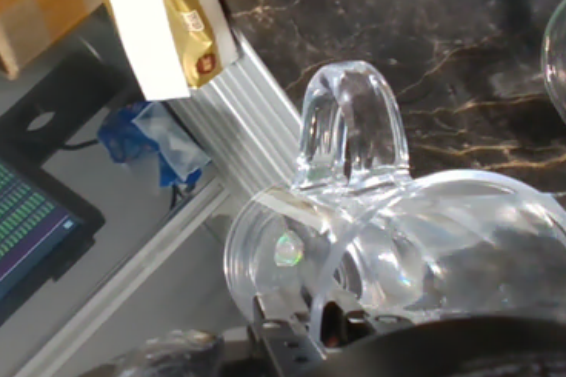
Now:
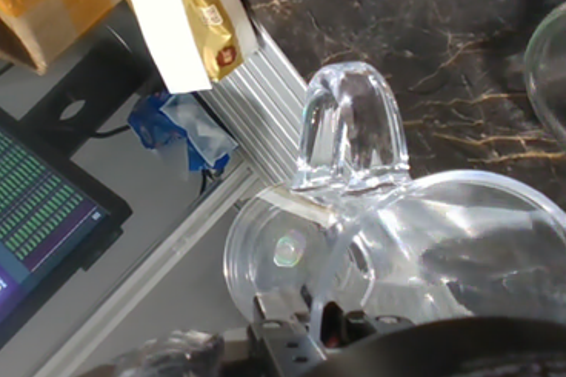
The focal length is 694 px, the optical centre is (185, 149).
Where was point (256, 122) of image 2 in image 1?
[229, 135]
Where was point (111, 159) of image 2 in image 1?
[80, 173]
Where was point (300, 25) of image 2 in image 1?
[282, 33]
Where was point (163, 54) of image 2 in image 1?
[140, 60]
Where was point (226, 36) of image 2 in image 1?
[207, 43]
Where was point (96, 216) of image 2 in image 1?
[67, 224]
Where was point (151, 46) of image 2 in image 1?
[128, 53]
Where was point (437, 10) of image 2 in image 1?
[425, 16]
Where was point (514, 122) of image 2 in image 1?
[498, 131]
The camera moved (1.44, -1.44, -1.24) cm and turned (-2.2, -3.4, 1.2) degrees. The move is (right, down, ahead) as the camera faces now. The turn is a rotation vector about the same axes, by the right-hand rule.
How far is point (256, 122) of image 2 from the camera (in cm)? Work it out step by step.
Same point in image 1: (229, 135)
Lens distortion: small
Without the rotation = (229, 135) rotated by (2.2, 3.4, -1.2) degrees = (270, 107)
Disparity in y = 107 − 122 = -15 px
Pixels from centre = 107 − 149 = -42 px
Depth = (focal length × move down − pixels from centre × move ahead) ÷ disparity = (694 × (-1.44) − (-42) × (-1.24)) ÷ (-15) = (-999.36 − 52.08) ÷ (-15) = -1051.44 ÷ (-15) = 70.1 cm
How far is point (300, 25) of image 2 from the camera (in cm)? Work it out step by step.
Same point in image 1: (282, 33)
Lens distortion: small
Without the rotation = (282, 33) rotated by (2.2, 3.4, -1.2) degrees = (322, 2)
Disparity in y = 2 − 25 = -23 px
Pixels from centre = 2 − 149 = -147 px
Depth = (focal length × move down − pixels from centre × move ahead) ÷ disparity = (694 × (-1.44) − (-147) × (-1.24)) ÷ (-23) = (-999.36 − 182.28) ÷ (-23) = -1181.64 ÷ (-23) = 51.4 cm
